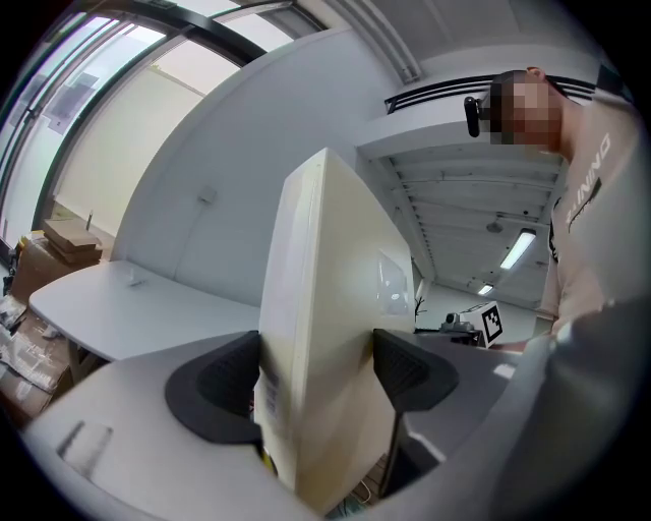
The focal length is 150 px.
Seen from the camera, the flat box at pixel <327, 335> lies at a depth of 6.6 cm.
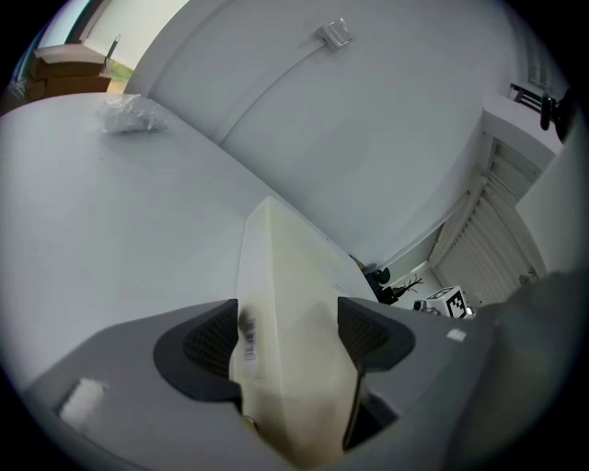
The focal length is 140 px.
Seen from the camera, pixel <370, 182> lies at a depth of 62.5 cm.
